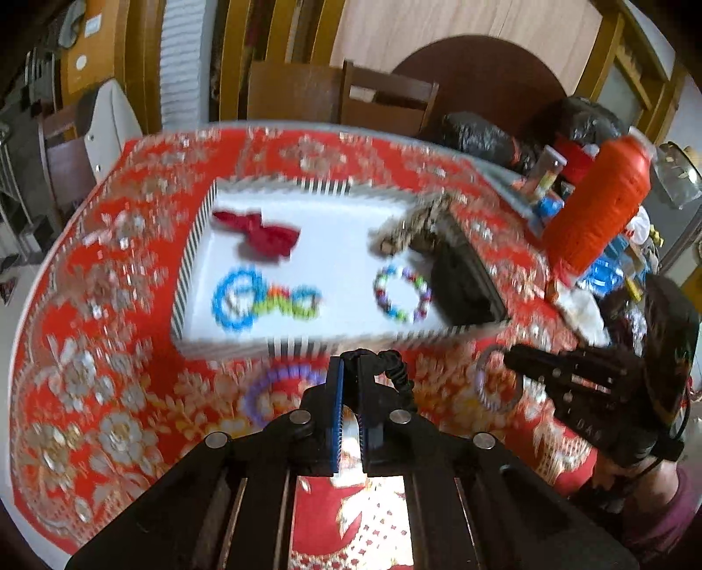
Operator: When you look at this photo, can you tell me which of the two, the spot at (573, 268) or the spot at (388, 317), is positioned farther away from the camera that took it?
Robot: the spot at (573, 268)
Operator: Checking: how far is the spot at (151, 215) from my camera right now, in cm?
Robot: about 28.6 cm
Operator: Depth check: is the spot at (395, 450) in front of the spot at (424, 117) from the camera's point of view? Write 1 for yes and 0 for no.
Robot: 1
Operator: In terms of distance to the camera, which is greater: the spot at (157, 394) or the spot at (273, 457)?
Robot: the spot at (157, 394)
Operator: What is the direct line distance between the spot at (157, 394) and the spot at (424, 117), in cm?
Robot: about 117.3 cm
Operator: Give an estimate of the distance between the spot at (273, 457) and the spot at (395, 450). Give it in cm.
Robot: about 3.5 cm
